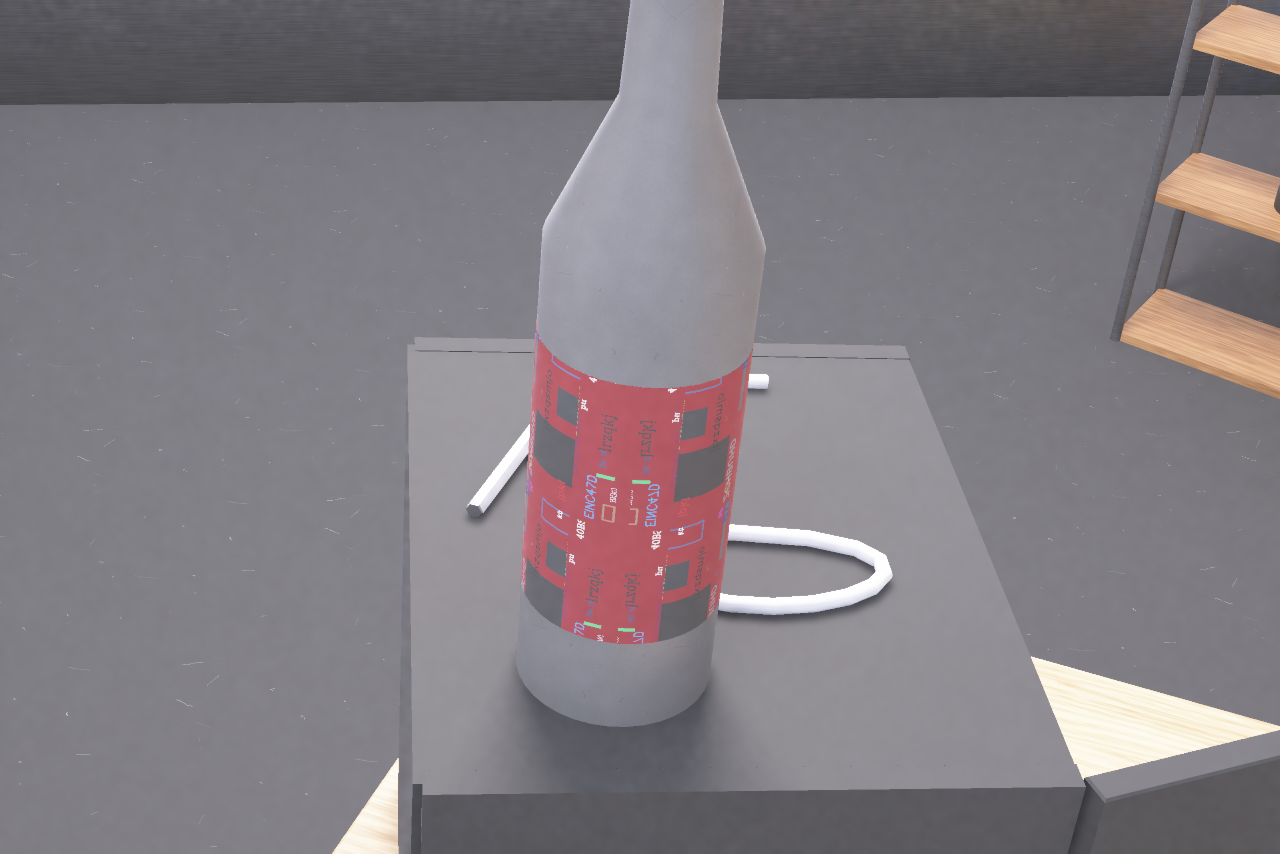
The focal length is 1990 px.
[request] If you measured from the camera, how much farther would the point at (890,543) be than the point at (696,497)?
[reply] 16.1 centimetres
[request] At what distance from the camera does the point at (783,361) appear?
[reply] 97.6 centimetres
[request] Now find how far the point at (753,419) is from the point at (890,543).
[reply] 10.6 centimetres
[request] Tell me whether the point at (1095,785) is closer to the camera than the point at (774,367).
[reply] Yes
[request] Estimate the camera's range to the point at (95,221).
[reply] 290.7 centimetres
[request] For this image, determine the depth of the point at (753,419).
[reply] 93.0 centimetres
[request] Give an estimate of the distance between the point at (95,221) and the point at (1095,785).
[reply] 241.2 centimetres
